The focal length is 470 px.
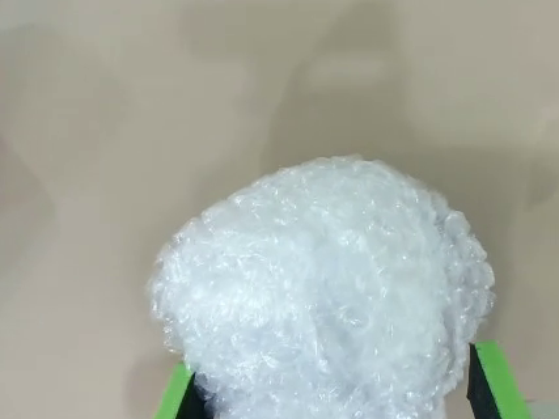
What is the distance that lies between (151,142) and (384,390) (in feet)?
0.431

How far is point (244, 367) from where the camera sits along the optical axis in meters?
0.119

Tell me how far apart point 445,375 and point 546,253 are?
10.0 centimetres

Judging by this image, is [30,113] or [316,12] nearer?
[316,12]

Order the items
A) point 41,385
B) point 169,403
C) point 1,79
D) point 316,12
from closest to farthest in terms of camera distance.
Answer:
point 169,403 → point 316,12 → point 1,79 → point 41,385

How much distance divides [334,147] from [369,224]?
6.8 centimetres

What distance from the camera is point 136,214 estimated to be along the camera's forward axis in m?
0.199

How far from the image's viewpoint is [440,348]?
0.380 feet

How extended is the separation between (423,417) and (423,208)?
0.058 m

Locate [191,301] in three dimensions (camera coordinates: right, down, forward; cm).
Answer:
(-2.3, 2.4, 12.3)

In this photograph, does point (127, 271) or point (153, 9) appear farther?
point (127, 271)

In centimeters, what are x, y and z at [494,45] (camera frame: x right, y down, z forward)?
(8.0, -6.4, 16.1)

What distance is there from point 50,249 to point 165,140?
0.082 meters

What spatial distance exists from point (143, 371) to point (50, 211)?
0.299ft

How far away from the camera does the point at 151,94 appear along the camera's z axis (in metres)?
0.182

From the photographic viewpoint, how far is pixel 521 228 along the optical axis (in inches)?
7.15

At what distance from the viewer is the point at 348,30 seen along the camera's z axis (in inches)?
6.55

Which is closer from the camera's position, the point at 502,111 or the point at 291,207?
the point at 291,207

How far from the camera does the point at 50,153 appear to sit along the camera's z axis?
19.5cm

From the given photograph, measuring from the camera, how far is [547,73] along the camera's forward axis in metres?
0.161

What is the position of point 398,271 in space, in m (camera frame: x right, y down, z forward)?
(0.030, 0.016, 0.116)

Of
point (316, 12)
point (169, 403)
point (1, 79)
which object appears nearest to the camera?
point (169, 403)

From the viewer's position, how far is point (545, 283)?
0.616ft
